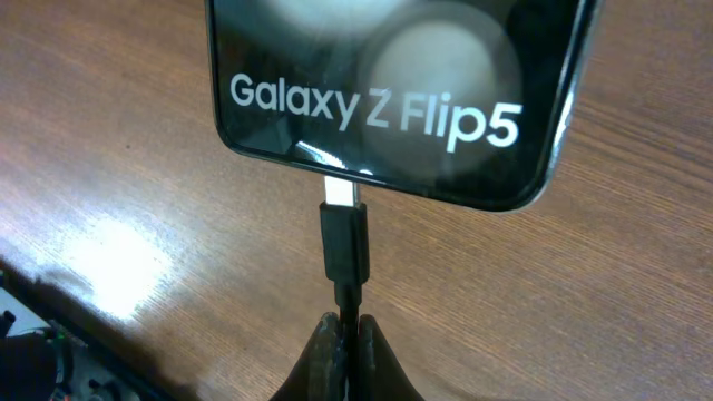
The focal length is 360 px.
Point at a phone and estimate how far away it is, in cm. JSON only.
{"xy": [402, 95], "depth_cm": 6.5}
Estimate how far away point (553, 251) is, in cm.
26.1
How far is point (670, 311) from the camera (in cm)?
23.9
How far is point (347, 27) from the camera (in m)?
0.066
